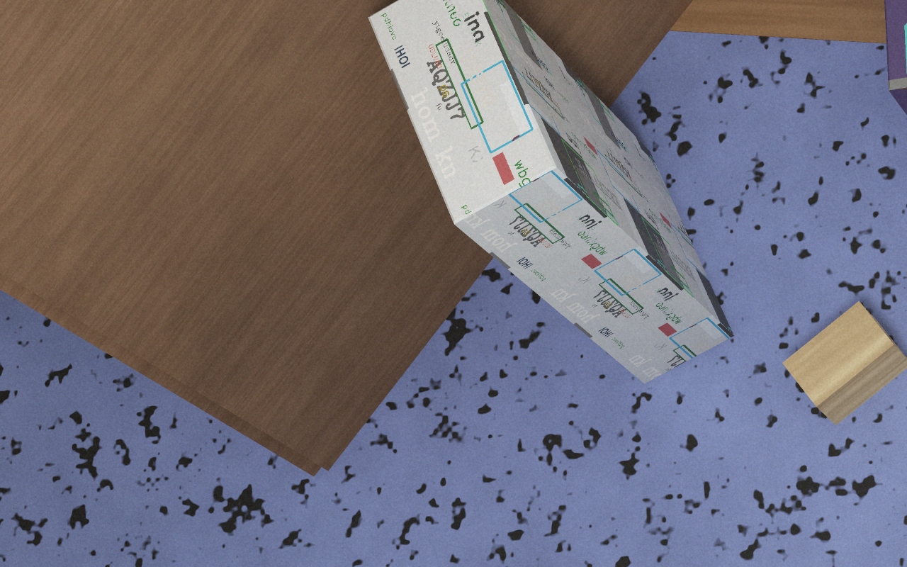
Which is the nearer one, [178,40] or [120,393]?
[178,40]

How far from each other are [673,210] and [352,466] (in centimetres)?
16.1

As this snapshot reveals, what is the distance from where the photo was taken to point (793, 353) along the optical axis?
115.1cm

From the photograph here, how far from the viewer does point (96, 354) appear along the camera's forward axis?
127.3 centimetres

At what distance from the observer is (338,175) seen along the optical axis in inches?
43.49

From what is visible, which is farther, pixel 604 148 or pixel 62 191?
pixel 604 148

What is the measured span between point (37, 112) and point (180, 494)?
30.4 centimetres

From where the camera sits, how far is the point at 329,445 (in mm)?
1203

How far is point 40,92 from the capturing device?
3.156ft

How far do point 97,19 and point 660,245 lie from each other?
248 mm

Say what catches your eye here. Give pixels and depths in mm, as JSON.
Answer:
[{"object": "block", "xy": [846, 363], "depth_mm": 1115}]

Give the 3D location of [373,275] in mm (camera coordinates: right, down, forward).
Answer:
(-30, -3, 1158)

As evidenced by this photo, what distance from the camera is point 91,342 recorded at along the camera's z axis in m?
1.060

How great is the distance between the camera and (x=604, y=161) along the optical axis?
3.586 feet

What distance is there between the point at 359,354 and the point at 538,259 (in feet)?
0.487

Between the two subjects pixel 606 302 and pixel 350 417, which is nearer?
pixel 606 302

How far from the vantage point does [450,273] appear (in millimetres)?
1196

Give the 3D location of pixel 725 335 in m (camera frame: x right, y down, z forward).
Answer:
(0.102, 0.019, 1.159)
